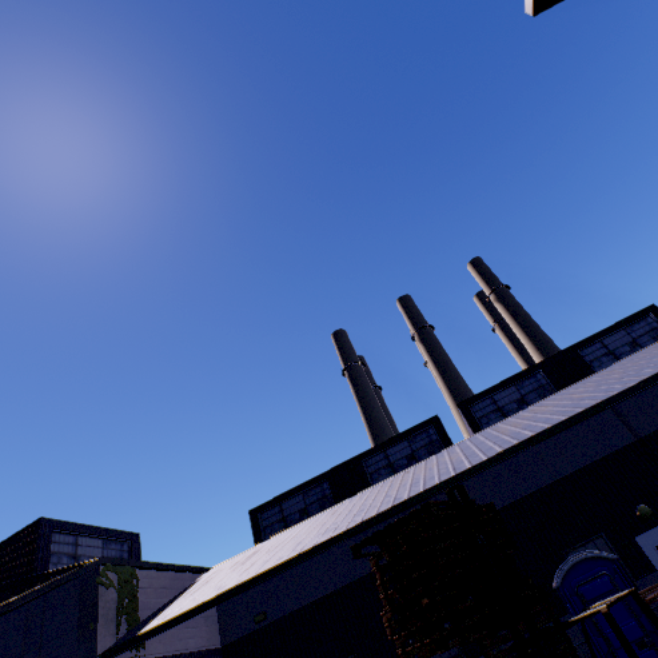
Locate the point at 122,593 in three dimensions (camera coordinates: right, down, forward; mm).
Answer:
(-6407, 8228, 14529)

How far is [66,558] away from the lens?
17106 mm

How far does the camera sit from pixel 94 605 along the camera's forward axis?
44.2ft

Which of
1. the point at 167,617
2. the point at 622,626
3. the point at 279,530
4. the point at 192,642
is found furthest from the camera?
the point at 279,530

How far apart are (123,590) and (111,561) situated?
986mm

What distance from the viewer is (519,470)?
1626 centimetres

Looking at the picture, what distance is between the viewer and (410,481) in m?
14.3

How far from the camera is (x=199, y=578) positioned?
58.5 ft

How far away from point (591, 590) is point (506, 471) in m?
6.95

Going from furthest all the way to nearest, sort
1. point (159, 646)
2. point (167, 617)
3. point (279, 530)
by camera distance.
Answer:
point (279, 530)
point (159, 646)
point (167, 617)

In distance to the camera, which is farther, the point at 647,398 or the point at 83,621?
the point at 647,398

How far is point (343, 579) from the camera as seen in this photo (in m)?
16.9

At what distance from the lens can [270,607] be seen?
17.5 meters

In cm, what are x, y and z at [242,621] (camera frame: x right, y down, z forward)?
(-324, 1123, 1765)

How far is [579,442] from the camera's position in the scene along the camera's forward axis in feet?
52.1

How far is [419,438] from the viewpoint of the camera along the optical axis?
70.6ft

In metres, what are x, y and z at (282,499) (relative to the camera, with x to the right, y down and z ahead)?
(-2.24, 8.59, 22.62)

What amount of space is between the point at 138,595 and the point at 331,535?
7625 mm

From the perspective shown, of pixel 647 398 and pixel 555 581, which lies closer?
pixel 555 581

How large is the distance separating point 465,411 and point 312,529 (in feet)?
32.4

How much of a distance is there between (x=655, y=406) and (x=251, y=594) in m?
17.2

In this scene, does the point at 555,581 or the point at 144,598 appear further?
the point at 144,598

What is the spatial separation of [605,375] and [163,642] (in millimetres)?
17521
